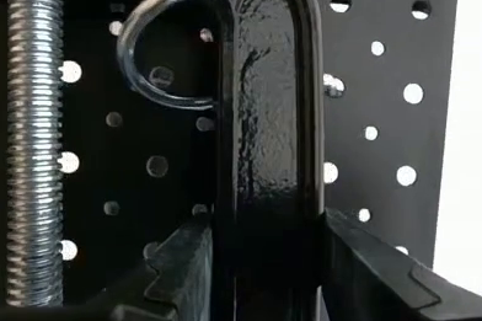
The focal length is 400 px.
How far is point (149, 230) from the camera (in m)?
0.121
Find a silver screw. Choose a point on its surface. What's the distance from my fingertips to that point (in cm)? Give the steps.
Where the fingertips would meet: pixel (265, 225), depth ≈ 10.9 cm
Silver screw: pixel (33, 288), depth ≈ 9.2 cm
Ahead = object depth - fingertip depth = 9.2 - 10.9 = -1.7 cm
Right of the fingertips ≈ -5.6 cm
Down from the fingertips ≈ 1.2 cm
Straight-line distance = √(ahead² + right² + down²) = √((-1.7)² + (-5.6)² + 1.2²) = 6.0 cm
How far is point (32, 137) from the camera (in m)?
0.093
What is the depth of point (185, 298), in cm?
6.6
